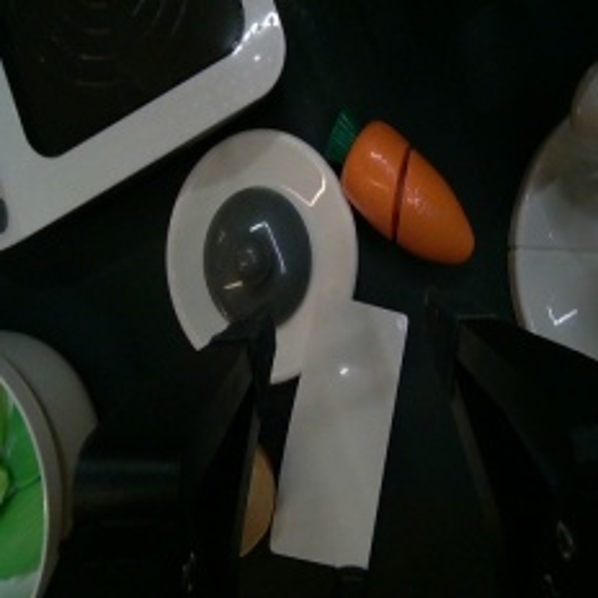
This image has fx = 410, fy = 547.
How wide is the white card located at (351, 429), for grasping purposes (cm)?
5.2 centimetres.

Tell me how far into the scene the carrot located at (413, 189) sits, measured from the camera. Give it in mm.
199 millimetres.

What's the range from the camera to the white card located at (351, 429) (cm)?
21.7 centimetres.

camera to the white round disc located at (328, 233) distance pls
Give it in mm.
214 millimetres.

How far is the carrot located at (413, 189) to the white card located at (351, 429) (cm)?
10.0 centimetres.

